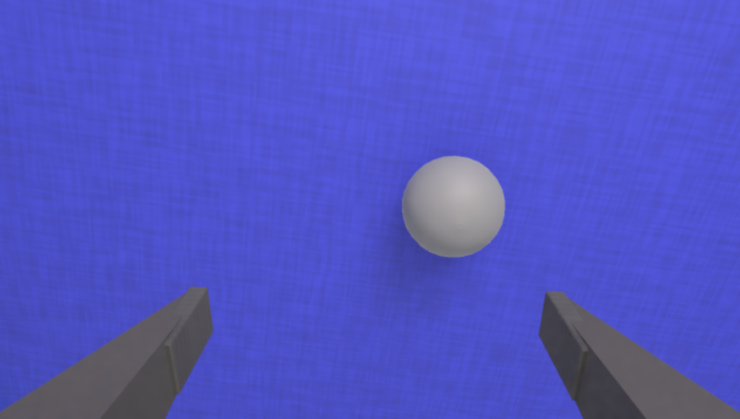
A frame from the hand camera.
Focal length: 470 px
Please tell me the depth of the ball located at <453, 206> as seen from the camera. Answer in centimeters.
23.7 cm

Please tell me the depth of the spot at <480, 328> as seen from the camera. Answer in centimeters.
32.7 cm

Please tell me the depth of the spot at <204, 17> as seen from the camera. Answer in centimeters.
25.9 cm

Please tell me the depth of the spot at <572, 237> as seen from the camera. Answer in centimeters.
30.1 cm

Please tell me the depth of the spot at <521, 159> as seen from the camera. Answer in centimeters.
28.3 cm

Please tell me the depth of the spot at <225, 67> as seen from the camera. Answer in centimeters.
26.8 cm

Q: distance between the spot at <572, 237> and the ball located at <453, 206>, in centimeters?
11.0 cm

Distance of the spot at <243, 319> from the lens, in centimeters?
32.8 cm

